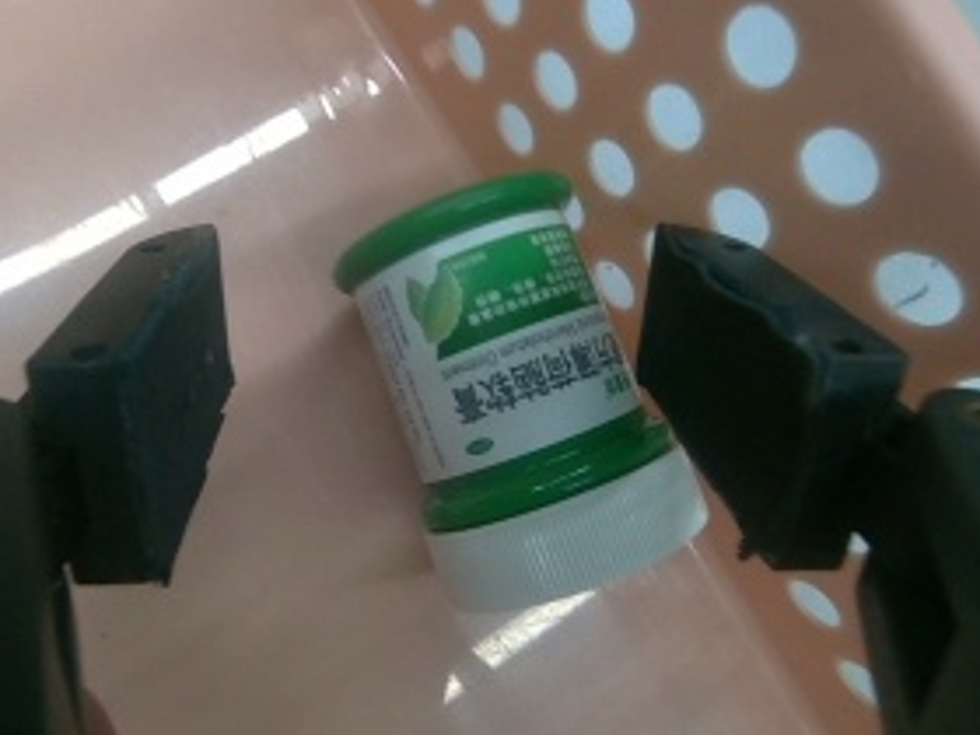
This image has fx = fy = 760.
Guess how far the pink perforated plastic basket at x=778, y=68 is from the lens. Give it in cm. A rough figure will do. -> 8 cm, roughly.
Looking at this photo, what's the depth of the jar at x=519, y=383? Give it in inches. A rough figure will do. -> Depth: 4 in.
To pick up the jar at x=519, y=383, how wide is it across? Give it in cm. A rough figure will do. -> My estimate is 3 cm.
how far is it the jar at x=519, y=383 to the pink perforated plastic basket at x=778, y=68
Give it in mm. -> Looks like 48 mm.
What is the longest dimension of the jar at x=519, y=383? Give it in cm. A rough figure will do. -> Somewhere around 6 cm.
